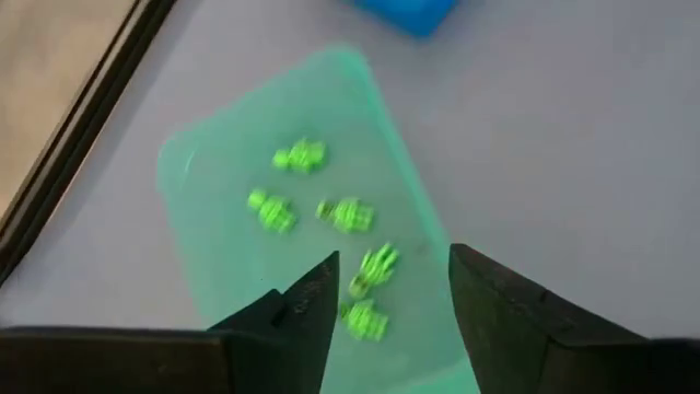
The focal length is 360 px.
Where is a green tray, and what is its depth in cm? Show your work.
Location: (319, 104)
Opposite edges: (201, 312), (431, 207)
Size in pixels = sqrt((431 - 201)^2 + (312 - 207)^2) = 253 px
Actual size ≈ 17.6 cm
Depth = focal length * actual size / size in pixels = 360 * 17.6 / 253 = 25.0 cm
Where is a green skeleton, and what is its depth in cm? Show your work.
Location: (278, 219)
Opposite edges: (265, 227), (276, 196)
Size in pixels = sqrt((276 - 265)^2 + (227 - 196)^2) = 33 px
Actual size ≈ 2.2 cm
Depth = focal length * actual size / size in pixels = 360 * 2.2 / 33 = 24.0 cm
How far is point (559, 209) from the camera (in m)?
0.200
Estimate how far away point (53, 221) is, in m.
0.300
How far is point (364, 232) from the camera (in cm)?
22.7
